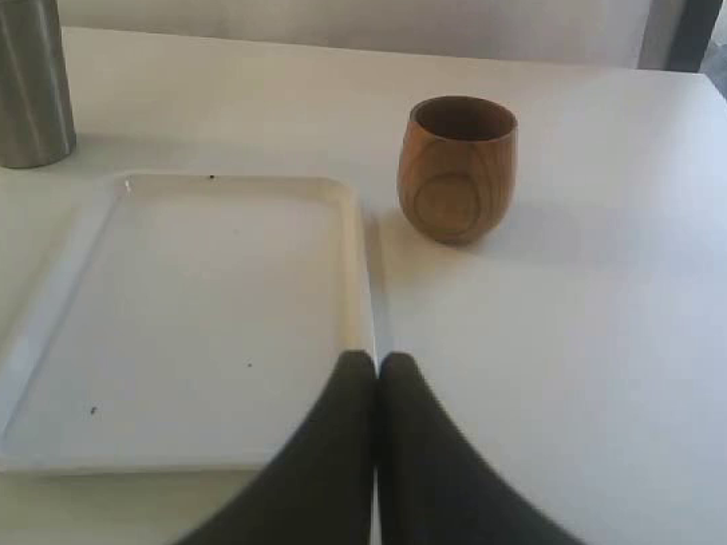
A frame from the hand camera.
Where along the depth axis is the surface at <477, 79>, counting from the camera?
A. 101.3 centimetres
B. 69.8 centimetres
B.
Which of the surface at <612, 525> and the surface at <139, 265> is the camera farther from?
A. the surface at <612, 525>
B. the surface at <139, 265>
B.
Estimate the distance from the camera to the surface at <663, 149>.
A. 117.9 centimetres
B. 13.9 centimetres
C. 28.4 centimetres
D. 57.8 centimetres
D.
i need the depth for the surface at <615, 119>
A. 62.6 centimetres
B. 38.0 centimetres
A.
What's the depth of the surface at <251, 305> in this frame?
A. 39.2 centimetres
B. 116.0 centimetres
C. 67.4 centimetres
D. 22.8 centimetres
A.
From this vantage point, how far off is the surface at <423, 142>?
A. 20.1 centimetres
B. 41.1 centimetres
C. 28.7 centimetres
B.
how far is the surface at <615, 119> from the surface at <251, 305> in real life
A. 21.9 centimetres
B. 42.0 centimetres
B.
